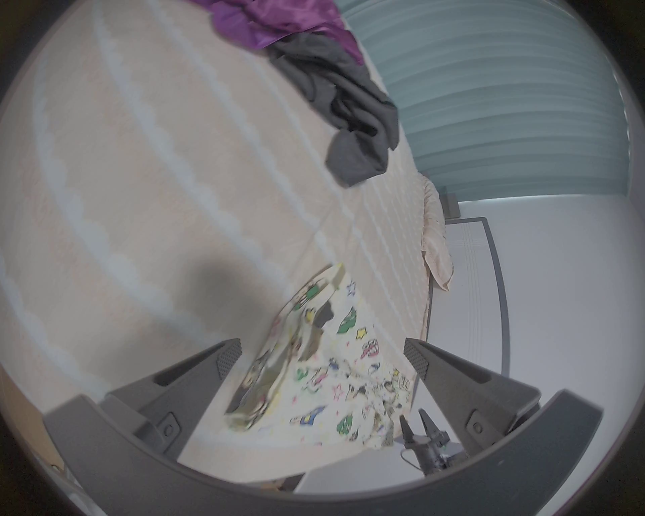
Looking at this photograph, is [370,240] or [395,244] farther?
[395,244]

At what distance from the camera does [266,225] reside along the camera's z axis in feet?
0.511

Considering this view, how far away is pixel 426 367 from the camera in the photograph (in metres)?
0.067

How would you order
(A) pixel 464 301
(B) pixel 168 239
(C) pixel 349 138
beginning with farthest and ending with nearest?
(A) pixel 464 301 > (C) pixel 349 138 > (B) pixel 168 239

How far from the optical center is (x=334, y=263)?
0.231 metres

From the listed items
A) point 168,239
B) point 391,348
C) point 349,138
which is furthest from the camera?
point 391,348

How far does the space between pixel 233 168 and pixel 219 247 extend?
0.068 metres

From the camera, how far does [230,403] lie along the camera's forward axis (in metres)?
0.111

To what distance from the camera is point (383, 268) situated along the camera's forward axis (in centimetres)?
36.6

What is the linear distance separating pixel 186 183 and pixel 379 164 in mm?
268

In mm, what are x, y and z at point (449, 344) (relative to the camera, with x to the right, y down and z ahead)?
(629, 423, 684)

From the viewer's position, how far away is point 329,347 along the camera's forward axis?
0.198 meters

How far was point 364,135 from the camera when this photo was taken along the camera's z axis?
0.782ft

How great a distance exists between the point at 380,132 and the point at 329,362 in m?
0.329

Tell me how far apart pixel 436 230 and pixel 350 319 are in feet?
2.560

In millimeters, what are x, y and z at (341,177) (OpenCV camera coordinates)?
(30, -124, 253)

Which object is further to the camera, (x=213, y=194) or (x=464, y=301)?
(x=464, y=301)

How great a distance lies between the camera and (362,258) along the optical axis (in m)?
0.295

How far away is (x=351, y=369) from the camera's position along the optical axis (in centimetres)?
24.0

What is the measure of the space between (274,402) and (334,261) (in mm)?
175

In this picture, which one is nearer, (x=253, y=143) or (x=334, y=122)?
(x=253, y=143)

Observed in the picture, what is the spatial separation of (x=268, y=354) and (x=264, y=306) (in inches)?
1.84

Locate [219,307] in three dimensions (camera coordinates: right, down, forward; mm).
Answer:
(-79, 38, 119)
